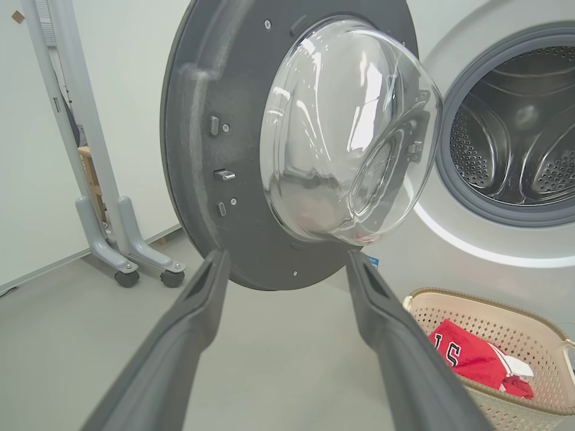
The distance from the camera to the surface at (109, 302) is 24 in.
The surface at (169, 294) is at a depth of 26 in.
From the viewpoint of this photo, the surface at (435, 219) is 23 in away.
